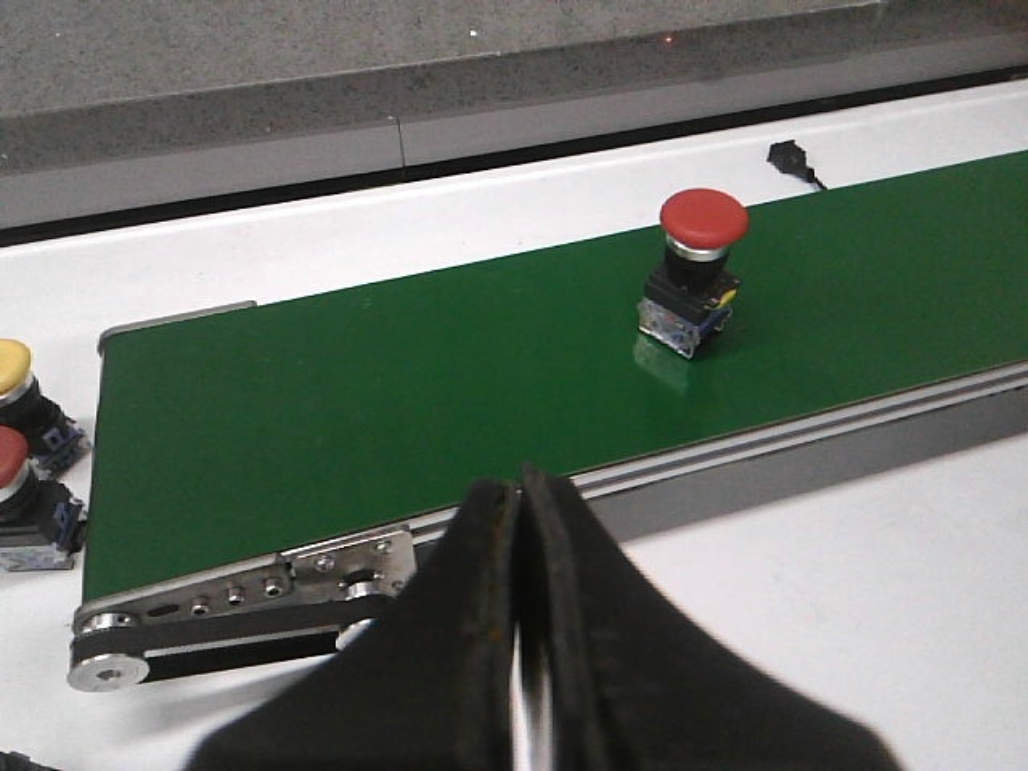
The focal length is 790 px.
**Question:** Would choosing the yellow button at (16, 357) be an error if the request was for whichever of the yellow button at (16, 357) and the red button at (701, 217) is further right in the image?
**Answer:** yes

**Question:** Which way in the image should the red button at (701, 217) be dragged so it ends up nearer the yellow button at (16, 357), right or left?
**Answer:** left

